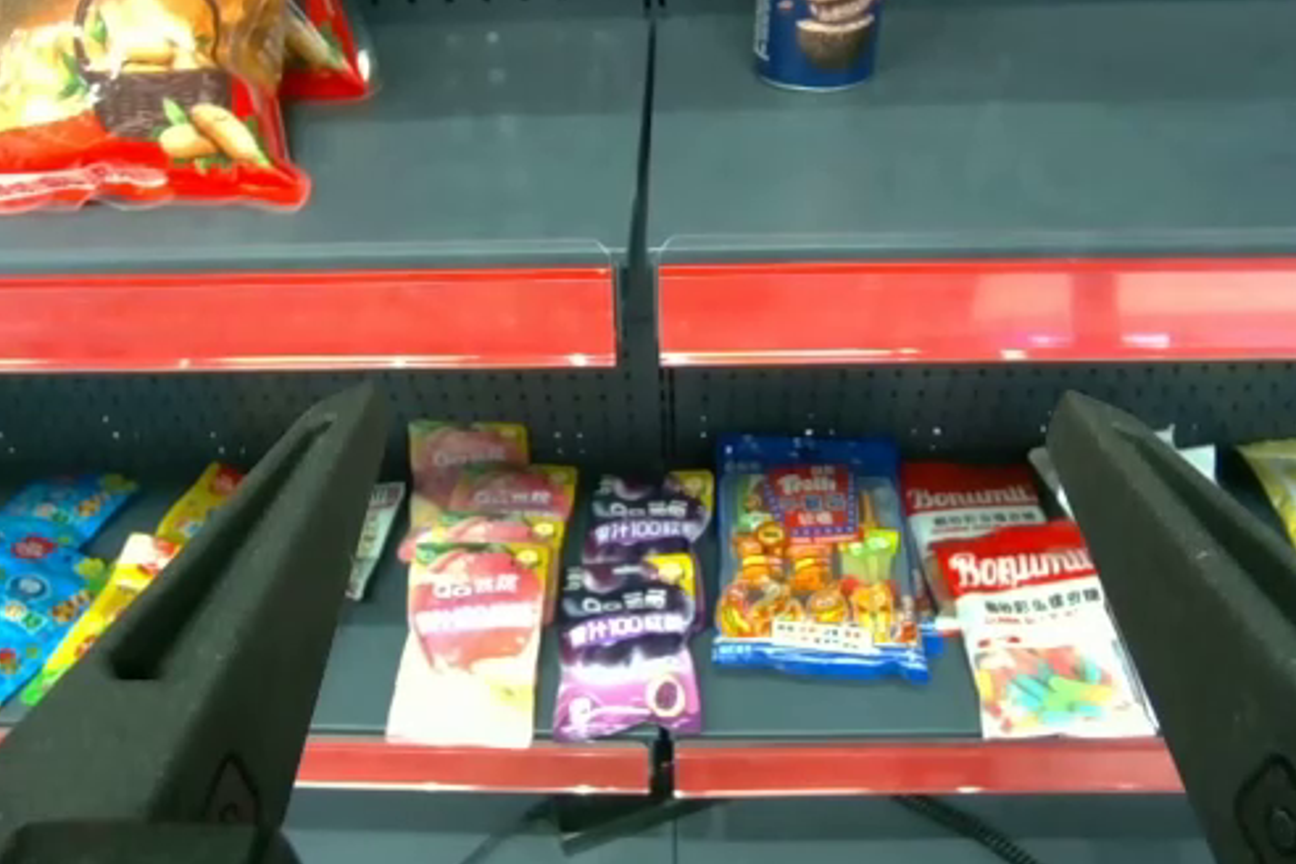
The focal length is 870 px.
### If this photo is mirrored horizontally, which side of the red-and-white packet at 1054,670 will the purple packet at 625,601 be on, right or left?
a) right
b) left
a

### Which way should the wrist shift in the image, left or right, to go from hovering above the blue packet at 820,615 to hovering above the purple packet at 625,601?
a) right
b) left
b

